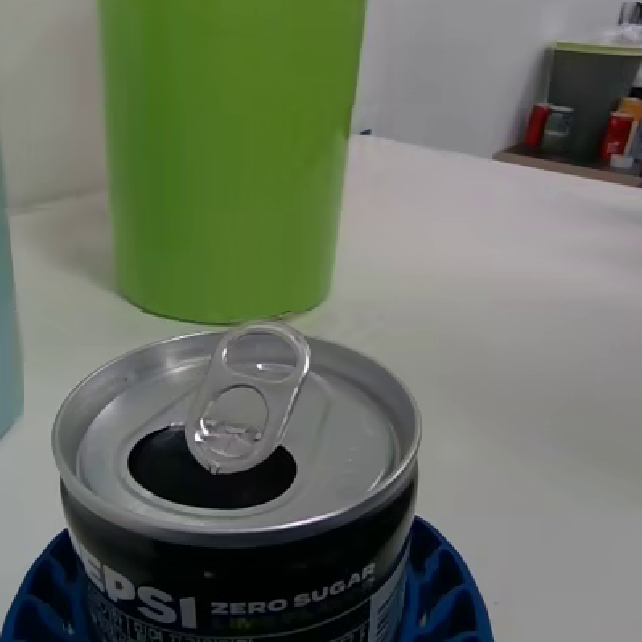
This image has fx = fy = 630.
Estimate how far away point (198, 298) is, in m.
0.378
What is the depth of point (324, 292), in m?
0.416
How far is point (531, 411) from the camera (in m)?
0.311
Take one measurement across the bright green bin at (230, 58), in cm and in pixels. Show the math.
Real size ~ 14.0 cm
Edges: (107, 105), (351, 105)
Size in the image = 351 - 107 = 244 px
